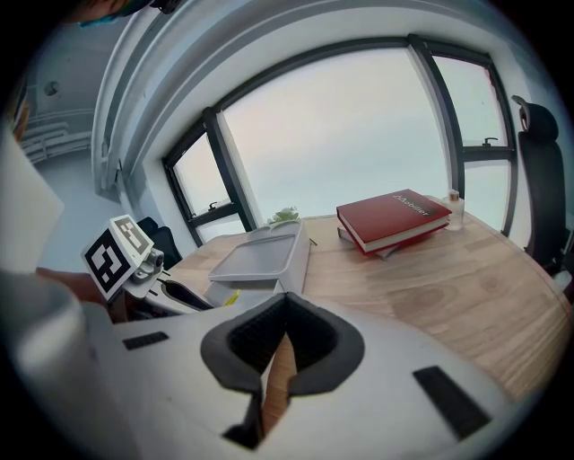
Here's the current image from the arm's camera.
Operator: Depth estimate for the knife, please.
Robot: I don't see a knife.
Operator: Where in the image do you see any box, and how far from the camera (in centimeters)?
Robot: (261,261), 27.0 centimetres
